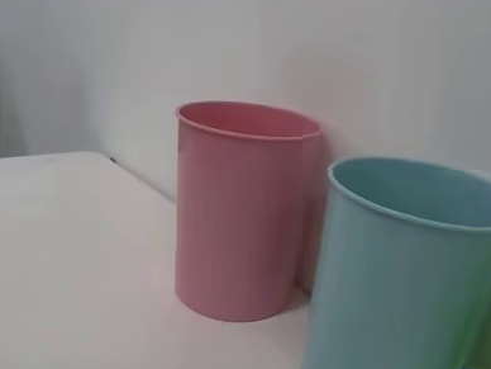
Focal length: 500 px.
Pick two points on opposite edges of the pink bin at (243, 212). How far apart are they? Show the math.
Physical size ≈ 26.6 cm
Opposite edges: (250, 321), (252, 104)
Apparent size = √((252 - 250)² + (321 - 104)²) = 217 px
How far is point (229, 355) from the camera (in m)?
0.530
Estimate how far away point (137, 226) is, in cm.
77.6
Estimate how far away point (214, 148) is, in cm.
49.5
